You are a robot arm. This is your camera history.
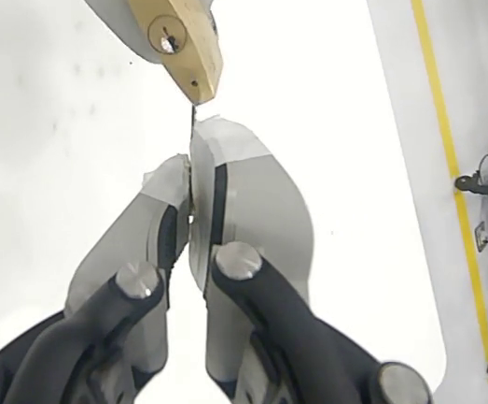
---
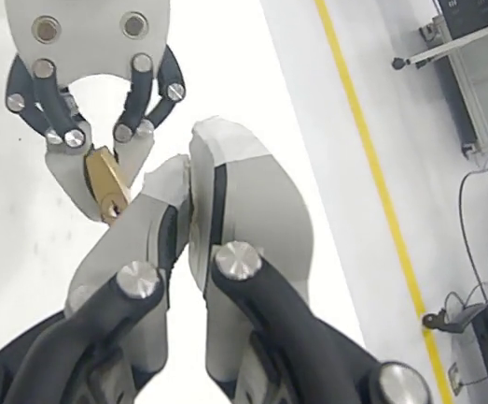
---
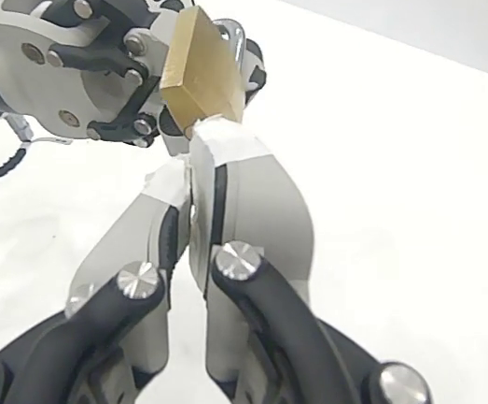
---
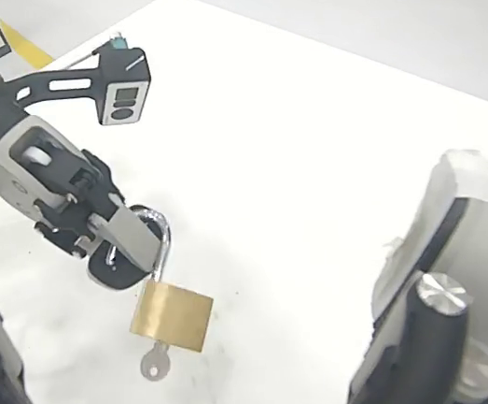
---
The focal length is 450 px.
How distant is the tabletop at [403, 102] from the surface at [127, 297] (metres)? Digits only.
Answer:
0.35
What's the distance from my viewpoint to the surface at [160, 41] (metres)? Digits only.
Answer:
0.65
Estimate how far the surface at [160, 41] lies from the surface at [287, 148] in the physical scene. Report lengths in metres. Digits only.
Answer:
0.30
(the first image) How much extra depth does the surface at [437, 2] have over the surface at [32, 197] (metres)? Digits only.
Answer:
1.80
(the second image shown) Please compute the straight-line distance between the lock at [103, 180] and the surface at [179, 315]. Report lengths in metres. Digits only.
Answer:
0.22
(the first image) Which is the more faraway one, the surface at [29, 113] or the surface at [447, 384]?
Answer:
surface at [447, 384]
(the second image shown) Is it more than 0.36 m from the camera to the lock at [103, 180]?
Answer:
No
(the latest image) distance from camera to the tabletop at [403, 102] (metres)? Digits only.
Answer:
0.50
